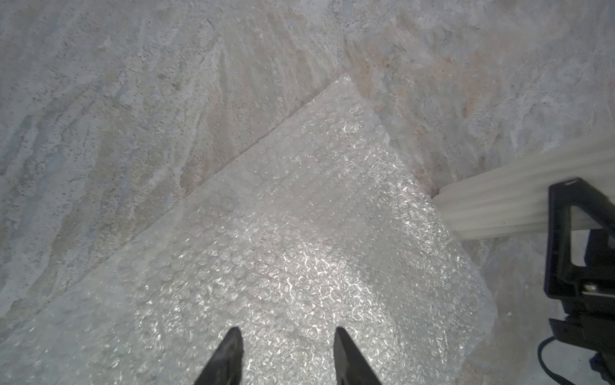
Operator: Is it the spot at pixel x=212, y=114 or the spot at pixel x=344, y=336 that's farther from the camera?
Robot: The spot at pixel x=212, y=114
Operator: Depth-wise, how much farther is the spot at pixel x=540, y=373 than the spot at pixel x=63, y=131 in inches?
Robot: 5.4 inches
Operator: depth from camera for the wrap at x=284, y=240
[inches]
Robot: 8.6 inches
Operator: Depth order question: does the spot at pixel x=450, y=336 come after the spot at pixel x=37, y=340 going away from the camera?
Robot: Yes
